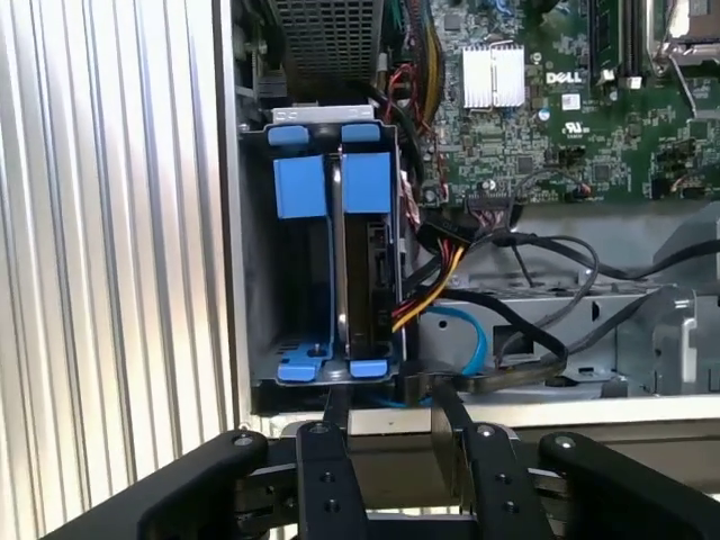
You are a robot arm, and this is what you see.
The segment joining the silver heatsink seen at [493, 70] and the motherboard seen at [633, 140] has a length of 12.1cm.
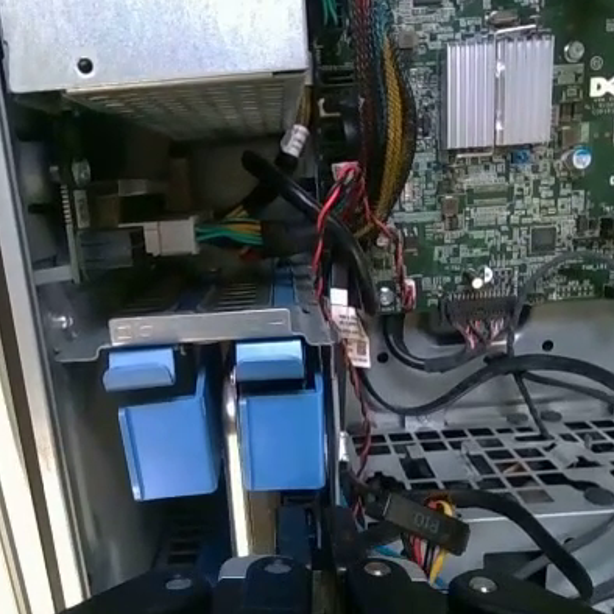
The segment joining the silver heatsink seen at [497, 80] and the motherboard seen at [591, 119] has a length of 4.7cm.
